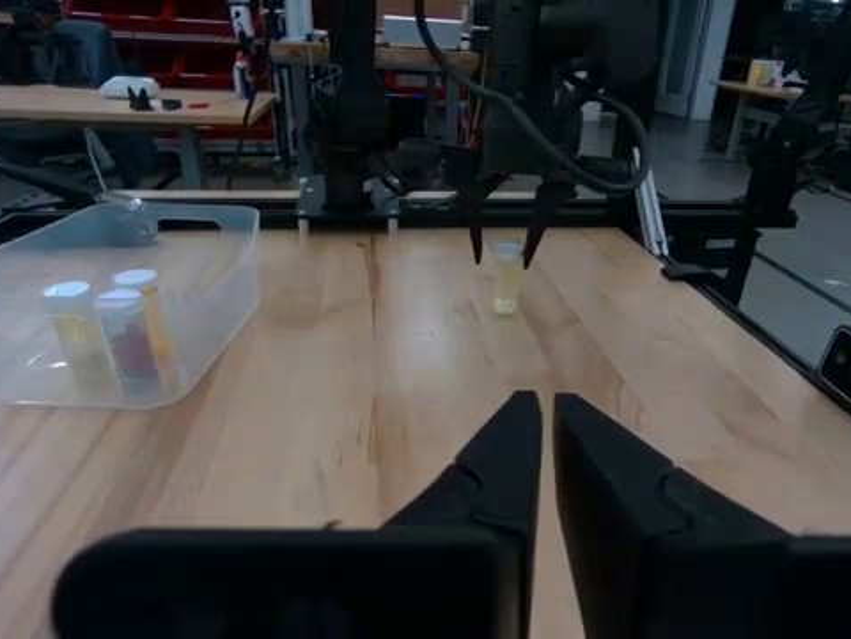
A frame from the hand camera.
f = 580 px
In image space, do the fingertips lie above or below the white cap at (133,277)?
below
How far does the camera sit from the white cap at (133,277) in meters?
0.390 m
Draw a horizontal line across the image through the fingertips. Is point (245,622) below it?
yes
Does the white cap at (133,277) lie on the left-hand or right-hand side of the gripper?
left
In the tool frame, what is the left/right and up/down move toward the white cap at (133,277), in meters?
left by 0.264 m, then down by 0.047 m
